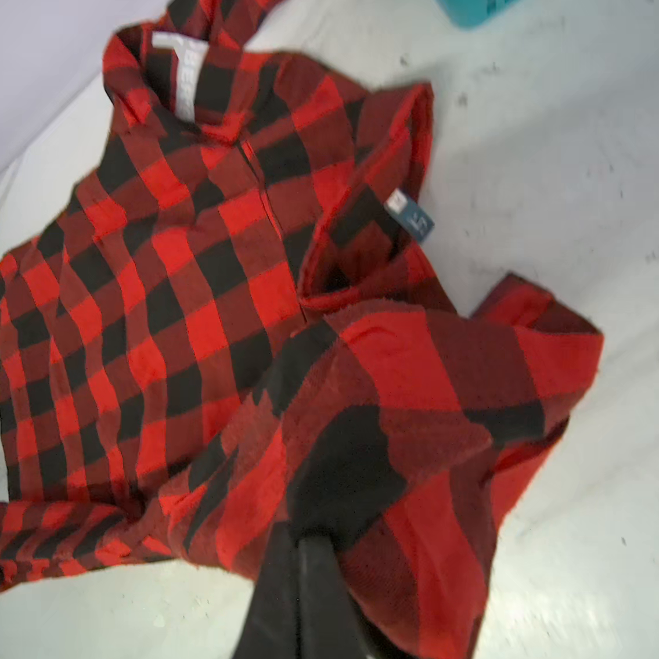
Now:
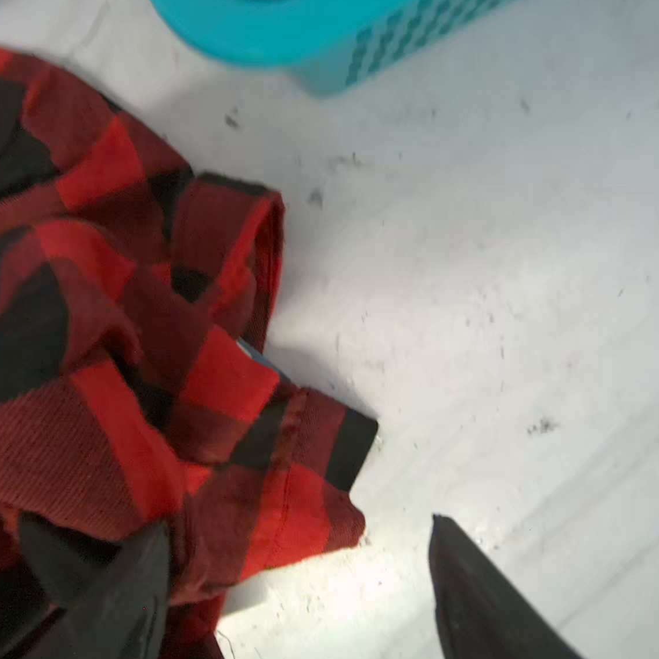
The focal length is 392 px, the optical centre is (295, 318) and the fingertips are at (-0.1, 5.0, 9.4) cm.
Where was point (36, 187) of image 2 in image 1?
[278, 121]
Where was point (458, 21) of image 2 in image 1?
out of view
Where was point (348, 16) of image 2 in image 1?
out of view
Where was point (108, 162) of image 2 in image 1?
[321, 101]
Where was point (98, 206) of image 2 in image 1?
[315, 125]
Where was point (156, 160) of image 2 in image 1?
[350, 95]
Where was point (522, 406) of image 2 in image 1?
[640, 238]
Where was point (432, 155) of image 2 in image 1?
[560, 53]
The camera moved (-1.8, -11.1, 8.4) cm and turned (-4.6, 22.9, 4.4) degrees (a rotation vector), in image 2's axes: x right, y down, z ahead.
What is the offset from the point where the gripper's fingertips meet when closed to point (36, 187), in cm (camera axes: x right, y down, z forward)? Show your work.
Same point in image 1: (278, 121)
Lens distortion: small, but non-square pixels can throw off triangulation
Depth by eye ≈ 19.4 cm
Right of the camera ≈ -12.8 cm
Down from the camera ≈ -6.1 cm
From the fingertips = (right, down, depth) - fingertips = (-12.8, -6.1, 19.4) - (-0.1, 5.0, 9.4) = (-12.7, -11.1, 10.0) cm
Between the fingers? no
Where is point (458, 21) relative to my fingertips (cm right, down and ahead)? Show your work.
Same point in image 1: out of view, so can't triangulate
Depth by eye ≈ 17.5 cm
Right of the camera ≈ 7.3 cm
Down from the camera ≈ -12.4 cm
From the fingertips = (right, down, depth) - fingertips = (7.3, -12.4, 17.5) - (-0.1, 5.0, 9.4) = (7.4, -17.4, 8.1) cm
Between the fingers? no
